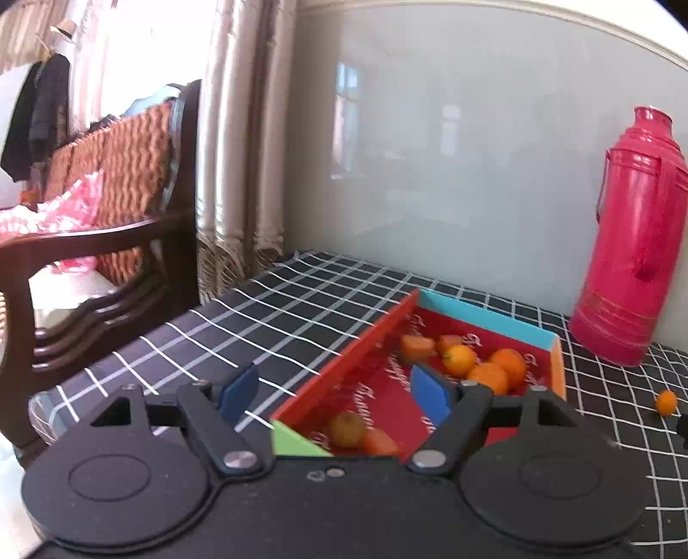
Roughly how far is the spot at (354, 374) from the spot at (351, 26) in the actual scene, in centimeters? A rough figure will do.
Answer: Just about 63 centimeters.
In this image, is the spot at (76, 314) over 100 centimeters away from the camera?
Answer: No.
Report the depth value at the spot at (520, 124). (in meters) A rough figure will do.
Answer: The spot at (520, 124) sits about 0.40 meters away.
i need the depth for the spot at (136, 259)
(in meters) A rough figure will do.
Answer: Somewhere near 0.63 meters.
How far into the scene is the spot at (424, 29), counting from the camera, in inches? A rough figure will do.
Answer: That's 16 inches.
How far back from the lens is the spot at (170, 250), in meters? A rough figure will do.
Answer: It's roughly 0.62 meters from the lens.
